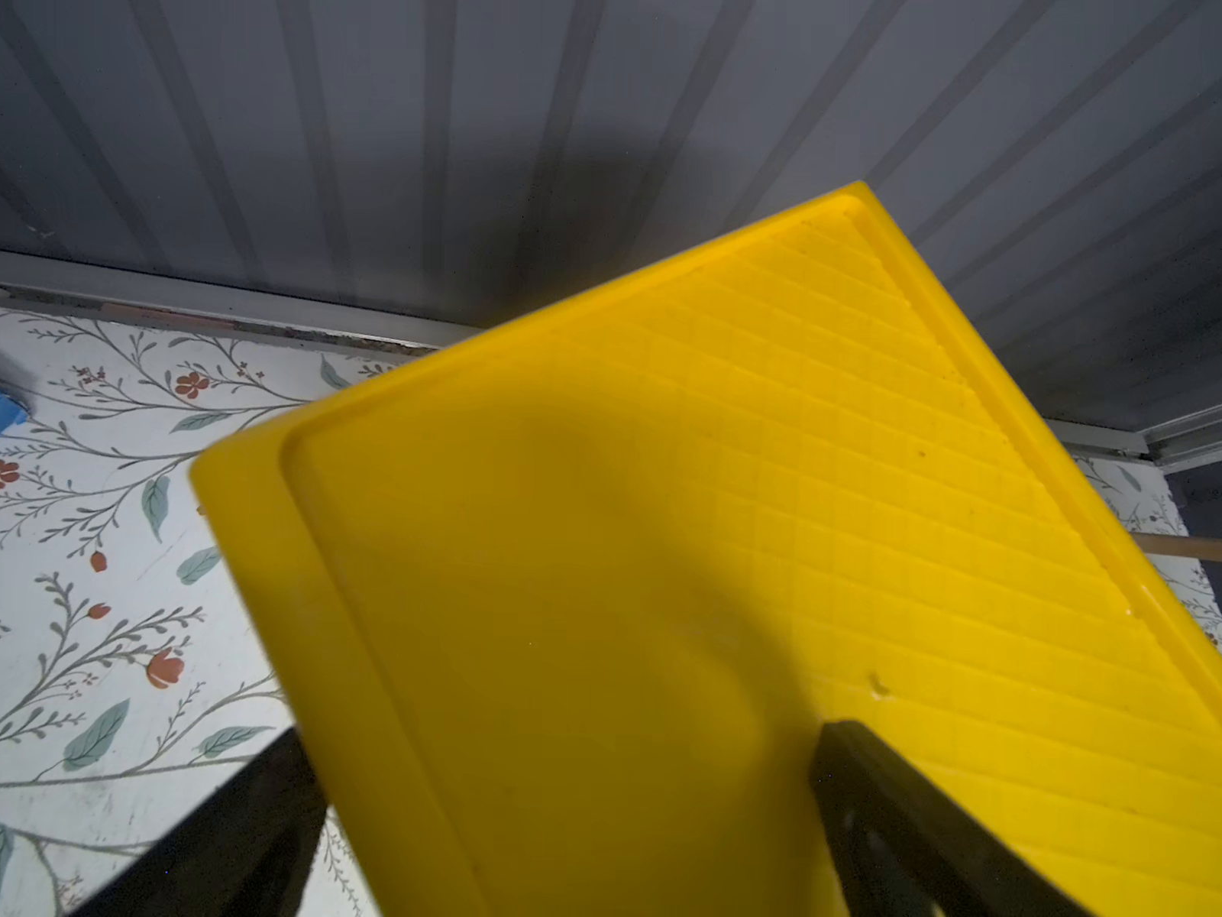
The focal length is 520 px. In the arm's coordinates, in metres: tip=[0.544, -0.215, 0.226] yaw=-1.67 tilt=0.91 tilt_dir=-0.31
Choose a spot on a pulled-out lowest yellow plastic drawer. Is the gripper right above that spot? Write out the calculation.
Pulled-out lowest yellow plastic drawer: at (712, 513)
Going straight down, the gripper lands at: (566, 749)
Error right in the picture: about 0.028 m
Error up in the picture: about 0.041 m
Picture right, in the arm's axes = (cos(yaw), sin(yaw)) = (cos(-1.67), sin(-1.67)) = (-0.099, -0.995)
Picture up, in the arm's axes = (-sin(yaw), cos(yaw)) = (0.995, -0.099)
Move = error right * picture right + error up * picture up = 0.028 * (-0.099, -0.995) + 0.041 * (0.995, -0.099) = (0.038, -0.032) m
Goal = tip + move = (0.544, -0.215) + (0.038, -0.032) = (0.582, -0.247) m
Distance to move = sqrt(0.038^2 + (-0.032)^2) = 0.050 m
Lined up (within 0.02 m)? 0.050 >= 0.02, so no
